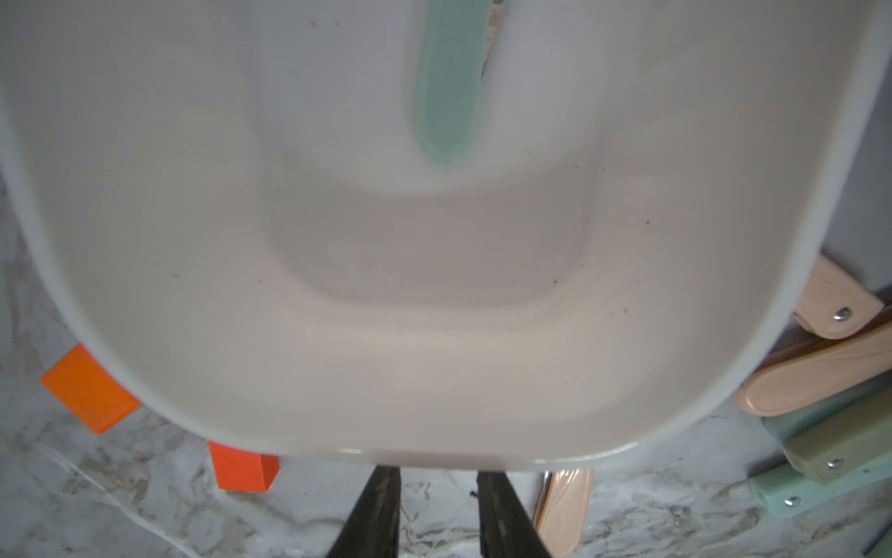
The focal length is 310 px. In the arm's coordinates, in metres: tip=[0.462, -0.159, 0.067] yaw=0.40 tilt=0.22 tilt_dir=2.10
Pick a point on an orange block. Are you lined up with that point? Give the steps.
Orange block: pixel (246, 471)
Going straight down, the gripper lands at: (443, 377)
Error right in the picture ≈ -0.095 m
Error up in the picture ≈ -0.042 m
Picture right, in the arm's axes = (cos(yaw), sin(yaw)) = (cos(0.40), sin(0.40)) = (0.921, 0.389)
Picture up, in the arm's axes = (-sin(yaw), cos(yaw)) = (-0.389, 0.921)
Move = error right × picture right + error up × picture up = -0.095 × (0.921, 0.389) + (-0.042) × (-0.389, 0.921) = (-0.071, -0.076) m
Target = tip + move = (0.462, -0.159) + (-0.071, -0.076) = (0.391, -0.235) m
Distance to move = √((-0.071)² + (-0.076)²) = 0.104 m
Lined up (within 0.02 m)? 0.104 ≥ 0.02, so no
